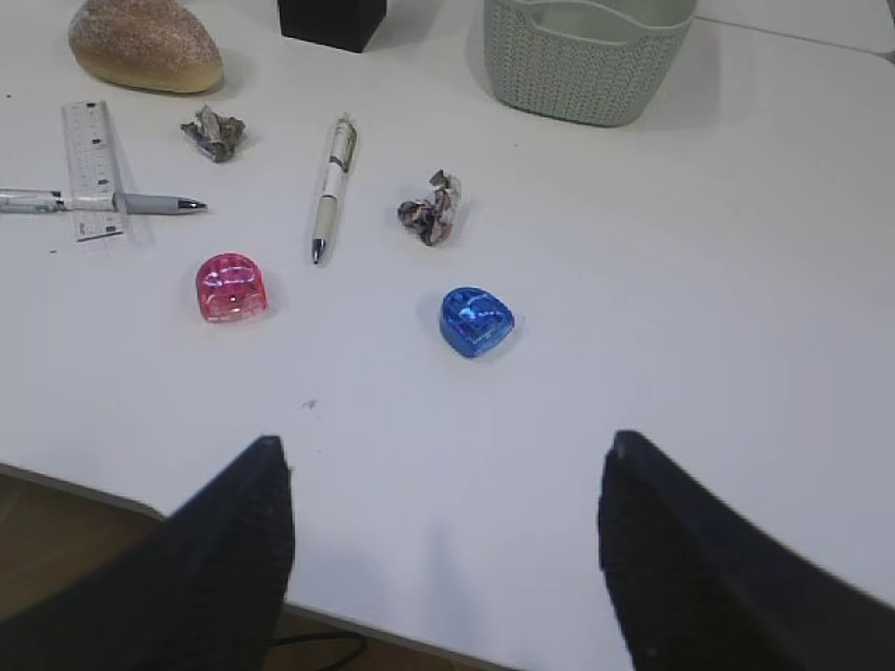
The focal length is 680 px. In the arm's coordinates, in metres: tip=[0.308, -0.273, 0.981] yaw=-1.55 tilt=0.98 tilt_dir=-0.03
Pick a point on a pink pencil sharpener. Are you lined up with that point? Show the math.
Pink pencil sharpener: at (231, 292)
Spot straight below the gripper: (399, 623)
Gap right in the picture: about -0.098 m
Gap up in the picture: about 0.171 m
Picture right, in the arm's axes = (cos(yaw), sin(yaw)) = (cos(-1.55), sin(-1.55)) = (0.021, -1.000)
Picture up, in the arm's axes = (-sin(yaw), cos(yaw)) = (1.000, 0.021)
Move = gap right * picture right + gap up * picture up = -0.098 * (0.021, -1.000) + 0.171 * (1.000, 0.021) = (0.169, 0.102) m
Target = tip + move = (0.308, -0.273) + (0.169, 0.102) = (0.477, -0.171) m
Distance to move = sqrt(0.169^2 + 0.102^2) = 0.197 m
Lined up (within 0.02 m)? 0.197 >= 0.02, so no
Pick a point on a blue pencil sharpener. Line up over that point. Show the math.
Blue pencil sharpener: at (477, 320)
Spot straight below the gripper: (399, 623)
Gap right in the picture: about 0.040 m
Gap up in the picture: about 0.156 m
Picture right, in the arm's axes = (cos(yaw), sin(yaw)) = (cos(-1.55), sin(-1.55)) = (0.021, -1.000)
Picture up, in the arm's axes = (-sin(yaw), cos(yaw)) = (1.000, 0.021)
Move = gap right * picture right + gap up * picture up = 0.040 * (0.021, -1.000) + 0.156 * (1.000, 0.021) = (0.157, -0.037) m
Target = tip + move = (0.308, -0.273) + (0.157, -0.037) = (0.465, -0.310) m
Distance to move = sqrt(0.157^2 + (-0.037)^2) = 0.161 m
Lined up already (within 0.02 m)? 0.161 >= 0.02, so no
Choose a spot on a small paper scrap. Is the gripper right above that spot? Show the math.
Small paper scrap: at (427, 217)
Spot straight below the gripper: (399, 623)
Gap right in the picture: about 0.012 m
Gap up in the picture: about 0.237 m
Picture right, in the arm's axes = (cos(yaw), sin(yaw)) = (cos(-1.55), sin(-1.55)) = (0.021, -1.000)
Picture up, in the arm's axes = (-sin(yaw), cos(yaw)) = (1.000, 0.021)
Move = gap right * picture right + gap up * picture up = 0.012 * (0.021, -1.000) + 0.237 * (1.000, 0.021) = (0.237, -0.007) m
Target = tip + move = (0.308, -0.273) + (0.237, -0.007) = (0.545, -0.280) m
Distance to move = sqrt(0.237^2 + (-0.007)^2) = 0.237 m
Lined up (within 0.02 m)? 0.237 >= 0.02, so no
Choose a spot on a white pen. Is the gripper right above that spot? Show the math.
White pen: at (346, 136)
Spot straight below the gripper: (399, 623)
Gap right in the picture: about -0.045 m
Gap up in the picture: about 0.324 m
Picture right, in the arm's axes = (cos(yaw), sin(yaw)) = (cos(-1.55), sin(-1.55)) = (0.021, -1.000)
Picture up, in the arm's axes = (-sin(yaw), cos(yaw)) = (1.000, 0.021)
Move = gap right * picture right + gap up * picture up = -0.045 * (0.021, -1.000) + 0.324 * (1.000, 0.021) = (0.323, 0.052) m
Target = tip + move = (0.308, -0.273) + (0.323, 0.052) = (0.631, -0.221) m
Distance to move = sqrt(0.323^2 + 0.052^2) = 0.327 m
Lined up (within 0.02 m)? 0.327 >= 0.02, so no
